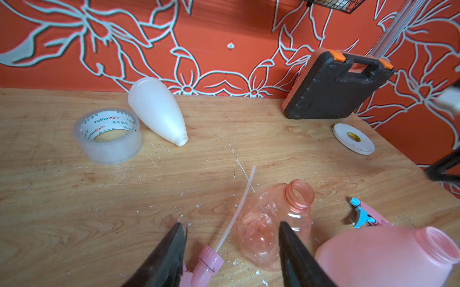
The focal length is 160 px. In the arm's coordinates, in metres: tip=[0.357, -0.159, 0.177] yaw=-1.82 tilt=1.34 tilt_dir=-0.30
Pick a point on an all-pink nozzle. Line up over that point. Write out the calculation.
All-pink nozzle: pixel (206, 263)
Where the gripper would land: (207, 281)
Error right in the picture ≈ -0.004 m
Error up in the picture ≈ 0.015 m
Picture right, in the arm's axes = (cos(yaw), sin(yaw)) = (cos(-1.82), sin(-1.82)) = (-0.247, -0.969)
Picture up, in the arm's axes = (-sin(yaw), cos(yaw)) = (0.969, -0.247)
Move = error right × picture right + error up × picture up = -0.004 × (-0.247, -0.969) + 0.015 × (0.969, -0.247) = (0.016, 0.000) m
New position = tip + move = (0.357, -0.159) + (0.016, 0.000) = (0.373, -0.159) m
Length of the move = √(0.016² + 0.000²) = 0.016 m
Lined up before moving (within 0.02 m)? 0.016 < 0.02, so yes
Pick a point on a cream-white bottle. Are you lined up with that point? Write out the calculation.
Cream-white bottle: pixel (157, 109)
Where the gripper would land: (207, 281)
Error right in the picture ≈ -0.120 m
Error up in the picture ≈ 0.208 m
Picture right, in the arm's axes = (cos(yaw), sin(yaw)) = (cos(-1.82), sin(-1.82)) = (-0.247, -0.969)
Picture up, in the arm's axes = (-sin(yaw), cos(yaw)) = (0.969, -0.247)
Move = error right × picture right + error up × picture up = -0.120 × (-0.247, -0.969) + 0.208 × (0.969, -0.247) = (0.231, 0.065) m
New position = tip + move = (0.357, -0.159) + (0.231, 0.065) = (0.588, -0.094) m
Length of the move = √(0.231² + 0.065²) = 0.240 m
Lined up (within 0.02 m)? 0.240 ≥ 0.02, so no
